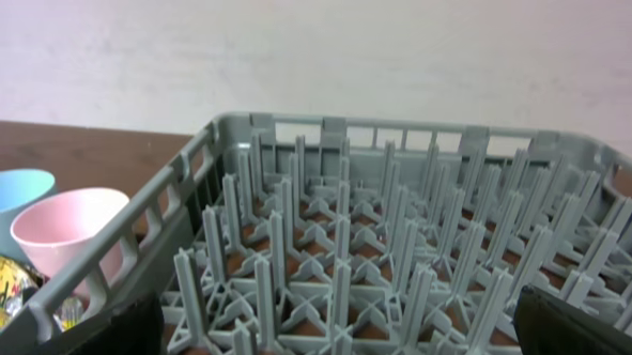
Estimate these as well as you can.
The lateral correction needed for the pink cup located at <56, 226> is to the left.
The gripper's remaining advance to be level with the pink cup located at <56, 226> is 17 centimetres.
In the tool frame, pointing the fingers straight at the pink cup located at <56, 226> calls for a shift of 23 centimetres to the left and 7 centimetres down.
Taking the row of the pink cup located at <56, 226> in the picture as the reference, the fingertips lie below it.
